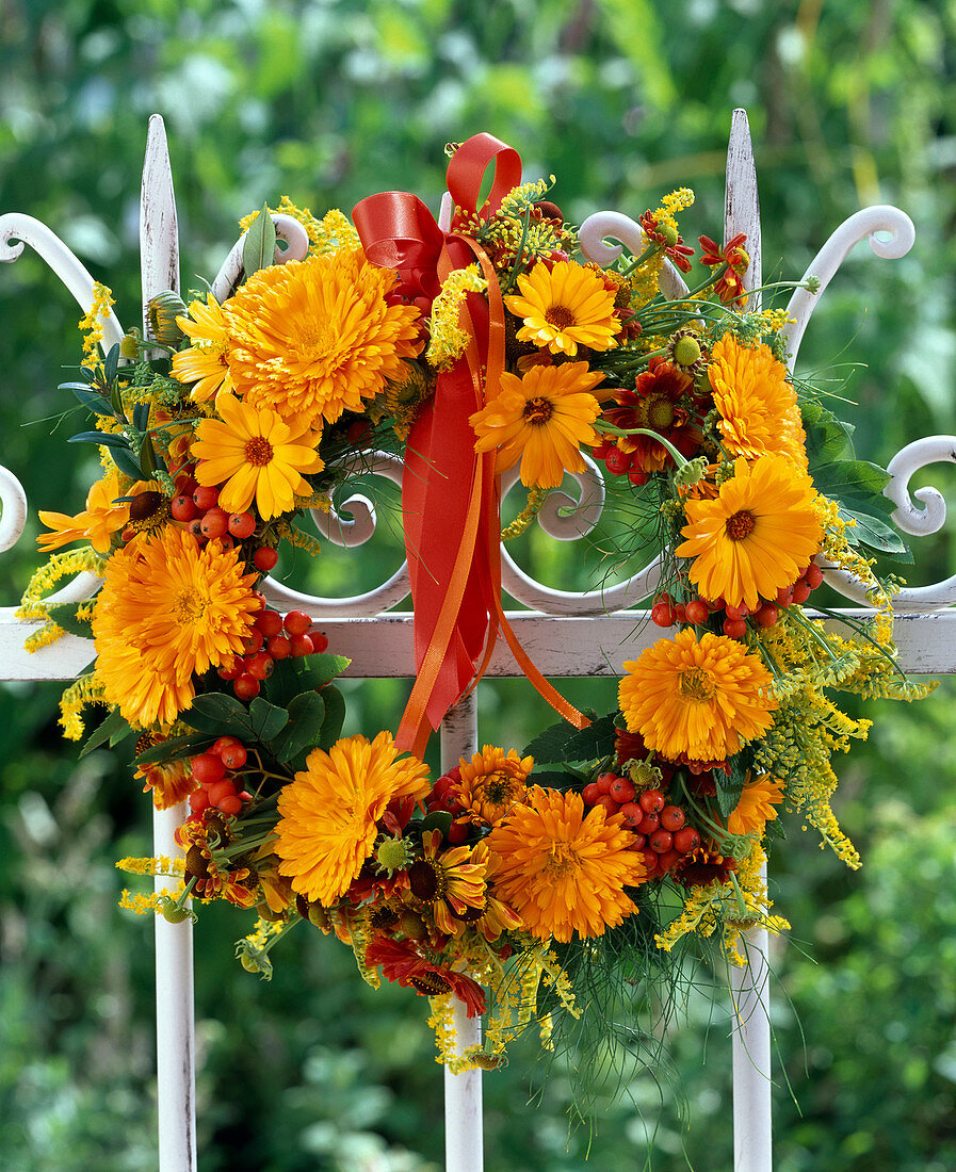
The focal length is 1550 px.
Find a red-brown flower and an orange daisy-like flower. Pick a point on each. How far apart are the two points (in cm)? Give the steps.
Red-brown flower: pixel (422, 973), depth: about 58.8 cm
Orange daisy-like flower: pixel (167, 621), depth: about 59.7 cm
Gap across the image: about 16.6 cm
Depth gap = 59.7 - 58.8 = 0.9 cm
Distance = sqrt(gap across the image^2 + depth gap^2) = sqrt(16.6^2 + 0.9^2) = 16.6 cm
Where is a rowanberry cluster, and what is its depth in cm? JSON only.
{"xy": [736, 613], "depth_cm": 58.5}
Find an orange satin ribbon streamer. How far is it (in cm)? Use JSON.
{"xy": [442, 421], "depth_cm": 60.4}
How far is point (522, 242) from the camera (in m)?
0.598
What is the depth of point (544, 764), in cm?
62.2
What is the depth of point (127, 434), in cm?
61.1
